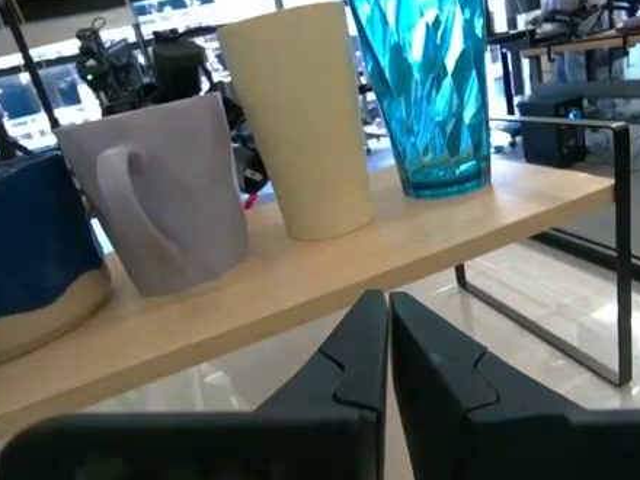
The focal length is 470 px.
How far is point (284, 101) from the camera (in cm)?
25.7
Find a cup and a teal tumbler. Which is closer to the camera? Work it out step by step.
Cup: pixel (149, 156), depth ≈ 23.2 cm
Teal tumbler: pixel (418, 6), depth ≈ 26.8 cm
Depths: 23.2 < 26.8
Closer to the camera: cup
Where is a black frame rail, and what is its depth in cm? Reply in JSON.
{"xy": [618, 376], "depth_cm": 32.6}
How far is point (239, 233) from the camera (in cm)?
28.6
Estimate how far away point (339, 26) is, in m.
0.256
